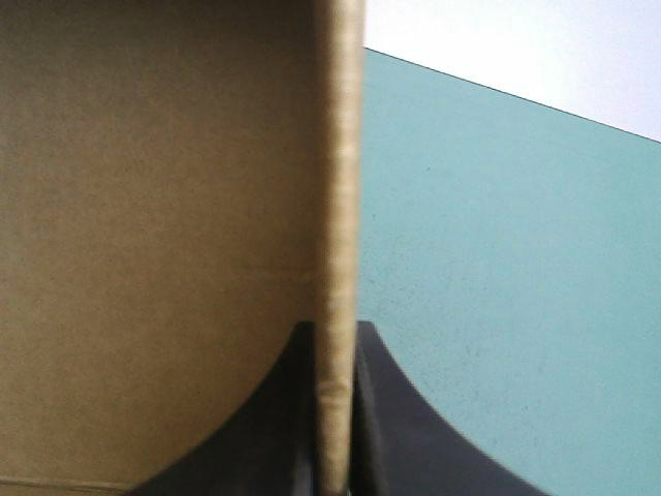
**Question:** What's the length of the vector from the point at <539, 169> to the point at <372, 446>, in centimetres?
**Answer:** 56.2 cm

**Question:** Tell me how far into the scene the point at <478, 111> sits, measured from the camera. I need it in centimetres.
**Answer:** 59.8 cm

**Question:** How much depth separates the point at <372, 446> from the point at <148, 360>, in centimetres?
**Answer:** 8.8 cm

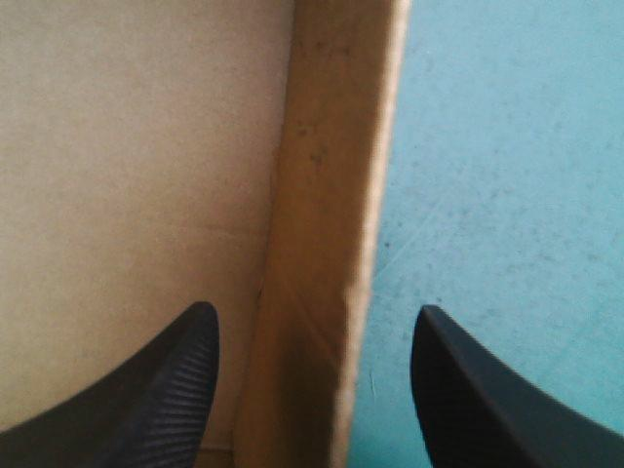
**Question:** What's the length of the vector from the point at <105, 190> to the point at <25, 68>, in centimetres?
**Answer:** 4.9 cm

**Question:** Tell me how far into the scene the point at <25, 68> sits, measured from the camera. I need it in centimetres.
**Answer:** 16.8 cm

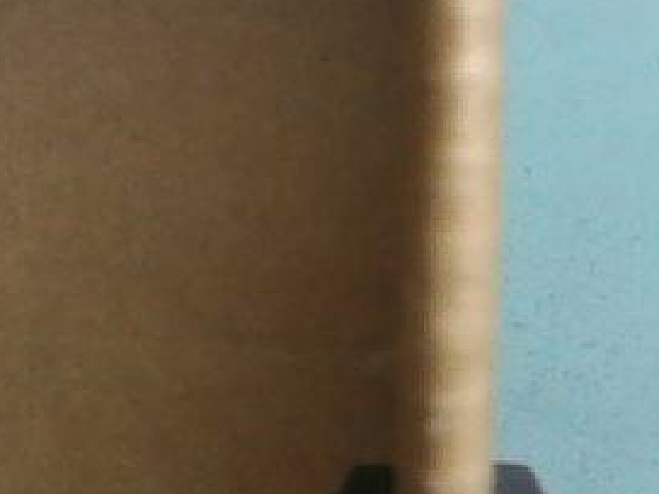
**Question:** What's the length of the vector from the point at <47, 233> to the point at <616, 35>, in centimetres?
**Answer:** 41.9 cm

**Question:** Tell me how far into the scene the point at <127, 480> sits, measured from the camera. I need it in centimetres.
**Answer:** 16.0 cm

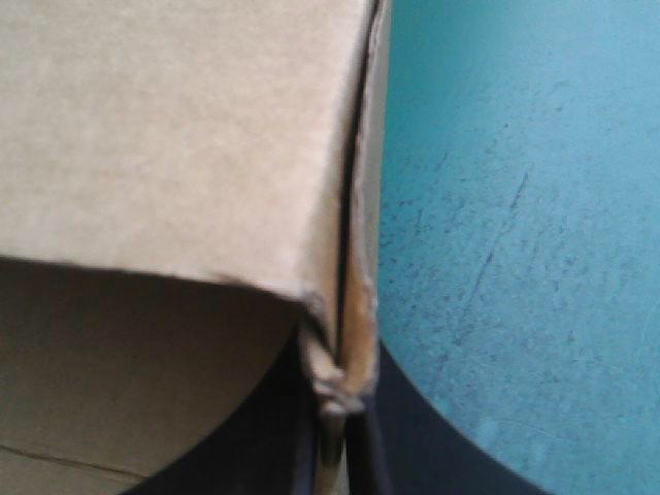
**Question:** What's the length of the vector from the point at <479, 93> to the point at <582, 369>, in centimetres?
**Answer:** 18.0 cm

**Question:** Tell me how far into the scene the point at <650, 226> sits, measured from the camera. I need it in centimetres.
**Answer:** 25.7 cm

